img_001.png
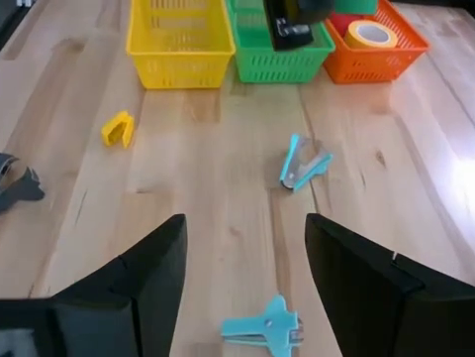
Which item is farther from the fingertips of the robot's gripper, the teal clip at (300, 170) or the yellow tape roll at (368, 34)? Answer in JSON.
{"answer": "yellow tape roll"}

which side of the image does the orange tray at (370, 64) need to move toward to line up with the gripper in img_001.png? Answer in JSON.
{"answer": "left"}

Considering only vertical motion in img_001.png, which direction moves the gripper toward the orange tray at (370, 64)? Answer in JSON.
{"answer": "up"}

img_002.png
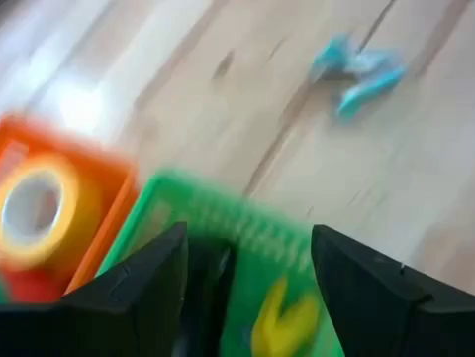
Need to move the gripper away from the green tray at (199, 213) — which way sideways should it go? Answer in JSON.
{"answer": "right"}

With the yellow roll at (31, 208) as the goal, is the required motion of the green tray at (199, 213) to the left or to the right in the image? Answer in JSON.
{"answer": "left"}

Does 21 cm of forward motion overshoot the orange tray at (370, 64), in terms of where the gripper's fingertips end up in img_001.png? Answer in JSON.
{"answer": false}

